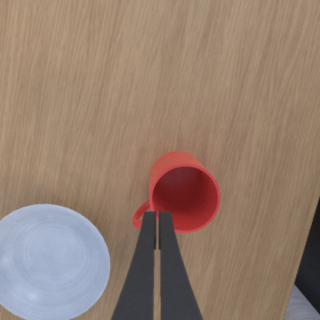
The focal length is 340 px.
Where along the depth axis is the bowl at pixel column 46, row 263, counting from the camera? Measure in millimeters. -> 491 mm
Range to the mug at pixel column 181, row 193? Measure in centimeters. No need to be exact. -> 48 cm
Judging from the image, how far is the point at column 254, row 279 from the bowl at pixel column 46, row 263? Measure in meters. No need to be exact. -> 0.31 m
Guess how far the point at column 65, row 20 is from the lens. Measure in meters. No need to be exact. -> 0.45 m
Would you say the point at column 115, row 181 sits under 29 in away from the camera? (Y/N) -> Y
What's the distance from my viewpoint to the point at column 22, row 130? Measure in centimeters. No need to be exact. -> 47 cm
